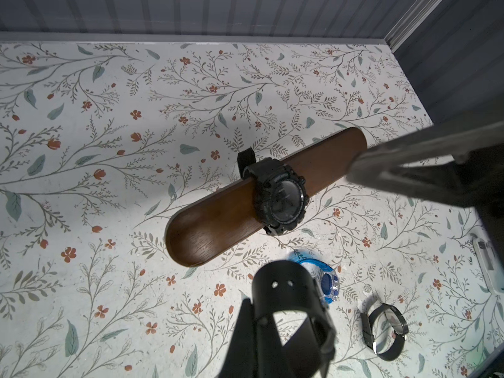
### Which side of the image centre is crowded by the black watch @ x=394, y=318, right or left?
right

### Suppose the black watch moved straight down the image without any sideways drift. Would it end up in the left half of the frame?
no

